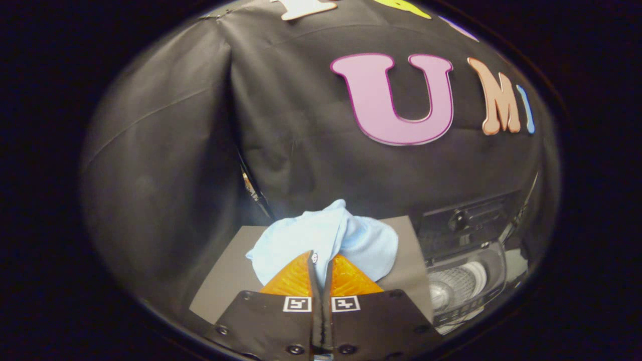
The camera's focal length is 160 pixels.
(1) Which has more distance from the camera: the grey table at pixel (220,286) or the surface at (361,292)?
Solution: The grey table at pixel (220,286) is the farther one.
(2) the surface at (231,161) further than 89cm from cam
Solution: No.
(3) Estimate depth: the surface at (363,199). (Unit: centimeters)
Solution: Its depth is about 54cm.
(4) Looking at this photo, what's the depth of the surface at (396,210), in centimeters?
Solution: 54cm or so.
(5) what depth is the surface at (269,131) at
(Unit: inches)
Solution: I'd say 18in.
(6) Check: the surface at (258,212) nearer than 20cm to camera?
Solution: No.
